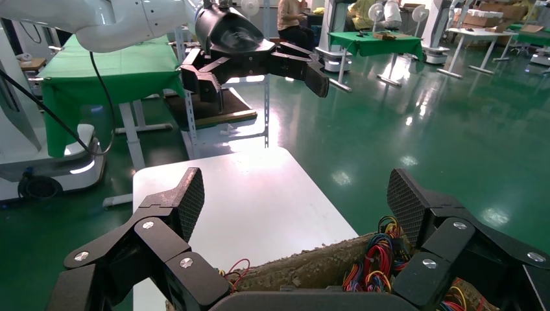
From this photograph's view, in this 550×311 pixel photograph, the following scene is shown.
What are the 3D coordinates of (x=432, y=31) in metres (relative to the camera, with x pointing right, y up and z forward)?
(2.179, 1.788, 3.933)

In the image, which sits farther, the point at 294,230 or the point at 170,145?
the point at 170,145

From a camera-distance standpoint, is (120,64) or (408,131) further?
(408,131)

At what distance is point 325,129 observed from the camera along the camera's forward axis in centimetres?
221.9

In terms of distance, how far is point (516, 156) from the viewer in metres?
2.03

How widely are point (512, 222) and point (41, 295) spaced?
84.33 inches

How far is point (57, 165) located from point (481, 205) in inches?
88.66

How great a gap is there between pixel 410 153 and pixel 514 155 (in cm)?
77.7

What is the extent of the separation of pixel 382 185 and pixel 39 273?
1650mm

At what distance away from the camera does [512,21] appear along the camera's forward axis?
4.03 meters

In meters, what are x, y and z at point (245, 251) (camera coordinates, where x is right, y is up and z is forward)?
(-0.070, -0.207, 0.630)

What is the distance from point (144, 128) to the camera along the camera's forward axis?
5.956 feet

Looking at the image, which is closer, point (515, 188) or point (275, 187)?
point (275, 187)

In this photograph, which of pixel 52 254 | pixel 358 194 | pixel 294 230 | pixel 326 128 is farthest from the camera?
pixel 326 128

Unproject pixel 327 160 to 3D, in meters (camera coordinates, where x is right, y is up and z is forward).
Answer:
(0.334, -0.011, 1.859)

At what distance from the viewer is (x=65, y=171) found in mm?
1391

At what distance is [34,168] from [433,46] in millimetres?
4671

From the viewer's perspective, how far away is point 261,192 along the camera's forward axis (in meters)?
0.80

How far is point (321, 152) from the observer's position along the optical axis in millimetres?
1937

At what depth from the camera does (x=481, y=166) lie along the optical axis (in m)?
1.90

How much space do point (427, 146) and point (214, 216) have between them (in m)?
1.89

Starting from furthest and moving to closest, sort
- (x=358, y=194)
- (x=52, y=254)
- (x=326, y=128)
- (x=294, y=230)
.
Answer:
(x=326, y=128), (x=358, y=194), (x=52, y=254), (x=294, y=230)

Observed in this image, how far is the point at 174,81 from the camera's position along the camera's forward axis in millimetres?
1148
